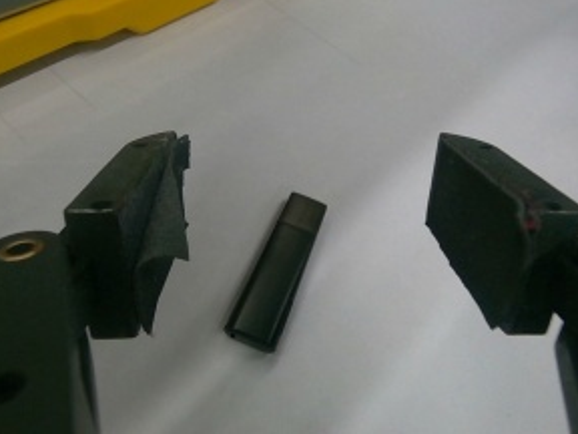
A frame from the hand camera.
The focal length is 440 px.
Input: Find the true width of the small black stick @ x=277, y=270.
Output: roughly 0.6 inches
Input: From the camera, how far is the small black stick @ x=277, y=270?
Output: Roughly 6.0 inches from the viewpoint.
